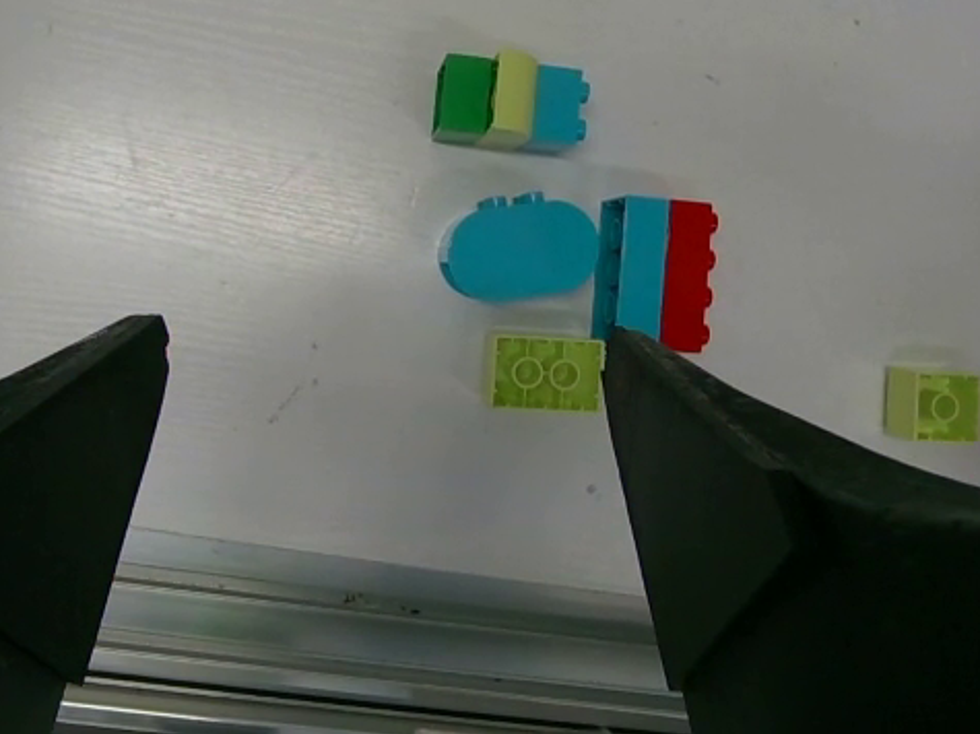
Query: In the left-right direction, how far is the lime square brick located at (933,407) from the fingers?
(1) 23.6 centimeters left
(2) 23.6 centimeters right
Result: 2
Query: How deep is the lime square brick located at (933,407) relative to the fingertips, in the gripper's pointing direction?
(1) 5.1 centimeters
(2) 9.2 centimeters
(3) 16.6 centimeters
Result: 2
